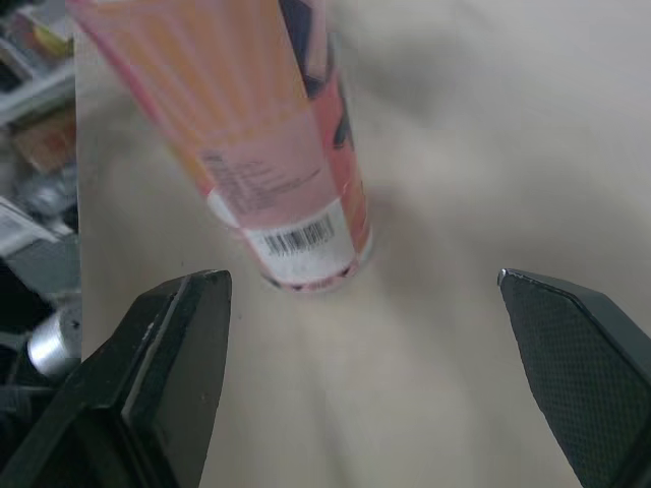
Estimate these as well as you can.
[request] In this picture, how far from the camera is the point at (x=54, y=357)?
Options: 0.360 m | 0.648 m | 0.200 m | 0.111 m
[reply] 0.360 m
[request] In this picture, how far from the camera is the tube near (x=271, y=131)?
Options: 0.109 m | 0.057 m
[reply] 0.109 m
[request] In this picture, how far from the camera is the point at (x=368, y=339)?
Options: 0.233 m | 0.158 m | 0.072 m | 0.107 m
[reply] 0.158 m
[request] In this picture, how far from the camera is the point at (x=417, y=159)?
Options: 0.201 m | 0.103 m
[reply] 0.201 m
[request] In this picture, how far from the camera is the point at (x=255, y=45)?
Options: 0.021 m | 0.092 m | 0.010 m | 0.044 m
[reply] 0.092 m
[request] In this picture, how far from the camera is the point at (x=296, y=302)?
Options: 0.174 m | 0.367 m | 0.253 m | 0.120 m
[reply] 0.174 m
